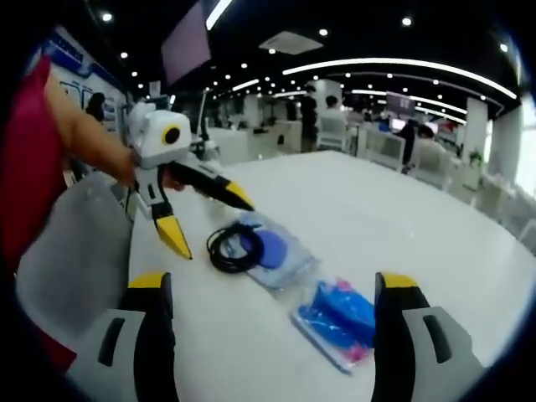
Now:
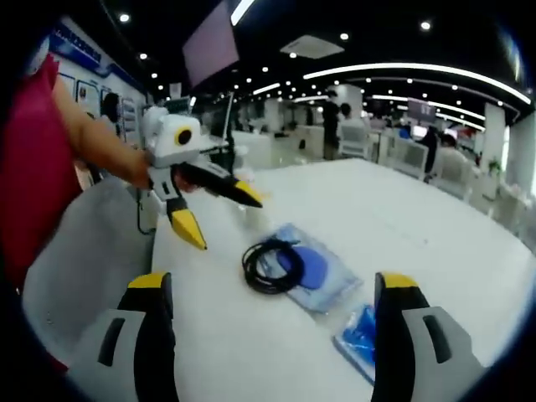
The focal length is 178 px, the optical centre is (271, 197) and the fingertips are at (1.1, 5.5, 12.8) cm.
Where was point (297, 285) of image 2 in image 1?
[257, 264]
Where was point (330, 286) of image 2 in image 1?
[288, 265]
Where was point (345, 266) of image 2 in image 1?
[303, 247]
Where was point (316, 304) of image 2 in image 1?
[274, 281]
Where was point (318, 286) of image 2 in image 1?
[277, 265]
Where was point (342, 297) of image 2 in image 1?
[297, 275]
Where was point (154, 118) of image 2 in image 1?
[141, 115]
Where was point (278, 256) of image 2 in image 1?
[241, 239]
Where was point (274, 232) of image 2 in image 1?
[238, 217]
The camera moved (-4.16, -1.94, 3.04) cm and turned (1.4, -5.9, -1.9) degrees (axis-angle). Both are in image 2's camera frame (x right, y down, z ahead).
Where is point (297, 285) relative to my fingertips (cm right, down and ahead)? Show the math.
Match in image 1: (257, 264)
Lens distortion: too large to triangulate
Estimated depth ≈ 26.7 cm
Right of the camera ≈ 4.3 cm
Down from the camera ≈ 14.5 cm
From the fingertips = (right, down, depth) − fingertips = (4.3, 14.5, 26.7) − (1.1, 5.5, 12.8) = (3.2, 9.0, 13.9) cm
Between the fingers? no
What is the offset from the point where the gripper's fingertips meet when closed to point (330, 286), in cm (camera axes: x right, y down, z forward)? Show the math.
Match in image 1: (288, 265)
Lens distortion: too large to triangulate
Estimated depth ≈ 25.8 cm
Right of the camera ≈ 9.8 cm
Down from the camera ≈ 14.6 cm
From the fingertips = (right, down, depth) − fingertips = (9.8, 14.6, 25.8) − (1.1, 5.5, 12.8) = (8.7, 9.1, 13.0) cm
Between the fingers? no
